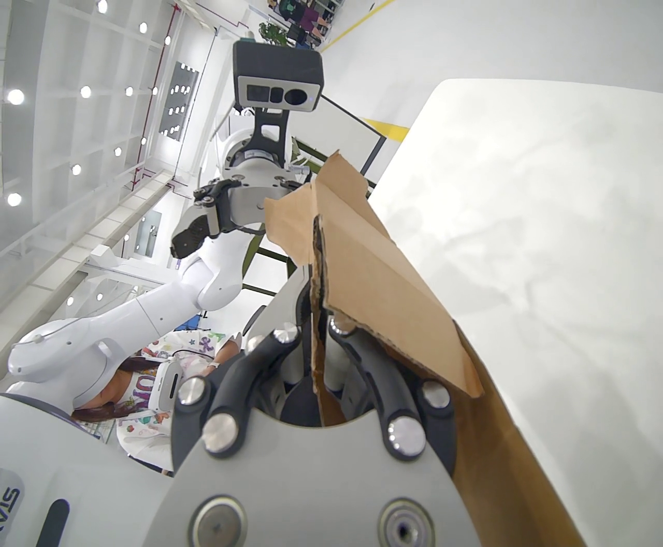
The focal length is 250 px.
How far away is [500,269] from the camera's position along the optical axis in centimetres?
29.5

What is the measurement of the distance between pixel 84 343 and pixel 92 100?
21.161 ft

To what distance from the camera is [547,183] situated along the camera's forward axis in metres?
0.268

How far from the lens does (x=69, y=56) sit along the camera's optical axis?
347.9 centimetres

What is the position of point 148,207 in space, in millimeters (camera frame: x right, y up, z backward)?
(-4134, 1298, -5755)

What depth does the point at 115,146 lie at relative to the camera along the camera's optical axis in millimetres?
5323

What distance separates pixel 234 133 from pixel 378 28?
354.9 centimetres

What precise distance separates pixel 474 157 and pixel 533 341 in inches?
10.84

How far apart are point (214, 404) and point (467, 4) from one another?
2.433 metres

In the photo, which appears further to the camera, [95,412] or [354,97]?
[354,97]

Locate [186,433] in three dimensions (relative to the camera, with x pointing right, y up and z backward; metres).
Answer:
(-0.036, -0.045, -0.063)

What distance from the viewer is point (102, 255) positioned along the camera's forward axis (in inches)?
184.65

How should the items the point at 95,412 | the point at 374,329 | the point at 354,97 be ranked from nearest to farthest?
1. the point at 374,329
2. the point at 95,412
3. the point at 354,97

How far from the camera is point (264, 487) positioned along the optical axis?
1.97 inches

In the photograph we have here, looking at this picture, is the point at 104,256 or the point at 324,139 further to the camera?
the point at 104,256

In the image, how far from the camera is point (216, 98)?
5.769m

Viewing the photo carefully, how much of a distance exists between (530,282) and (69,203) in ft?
22.865

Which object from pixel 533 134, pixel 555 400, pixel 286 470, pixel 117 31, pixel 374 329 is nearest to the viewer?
pixel 286 470

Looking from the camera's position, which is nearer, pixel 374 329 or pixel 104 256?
pixel 374 329

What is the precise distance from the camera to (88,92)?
4140mm

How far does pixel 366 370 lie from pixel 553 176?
13.61 inches

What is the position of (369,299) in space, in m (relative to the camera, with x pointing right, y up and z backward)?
(0.016, -0.013, -0.088)

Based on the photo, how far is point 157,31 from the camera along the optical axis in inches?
199.14
